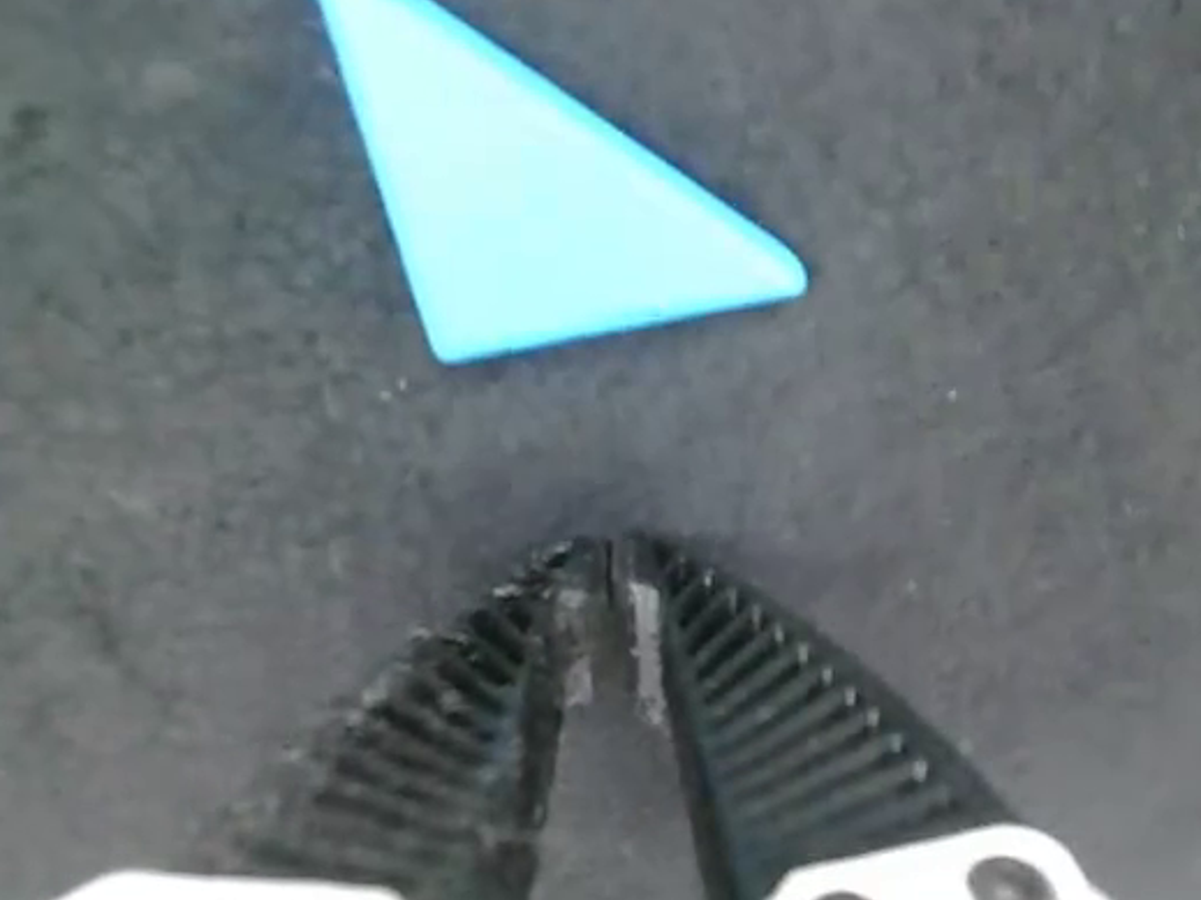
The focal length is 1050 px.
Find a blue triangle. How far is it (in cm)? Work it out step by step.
Location: (526, 186)
Endpoints: (419, 312), (569, 95)
Apparent size = √((569 − 419)² + (312 − 95)²) = 264 px
Actual size ≈ 2.9 cm
Depth = focal length × actual size / apparent size = 1050 × 2.9 / 264 = 11.5 cm
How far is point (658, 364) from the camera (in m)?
0.126
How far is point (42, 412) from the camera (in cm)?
11.9
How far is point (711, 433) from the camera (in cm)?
13.1
